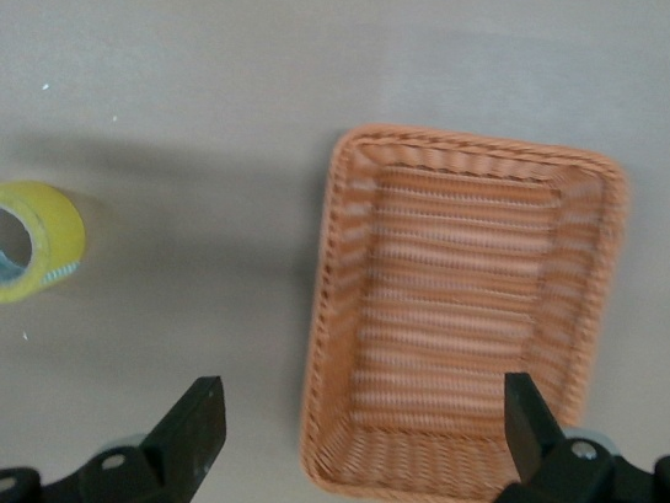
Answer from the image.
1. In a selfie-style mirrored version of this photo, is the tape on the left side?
No.
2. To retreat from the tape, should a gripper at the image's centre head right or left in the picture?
Right.
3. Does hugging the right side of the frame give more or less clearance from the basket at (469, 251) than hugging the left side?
Less.
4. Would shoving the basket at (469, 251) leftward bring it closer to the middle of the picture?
Yes.
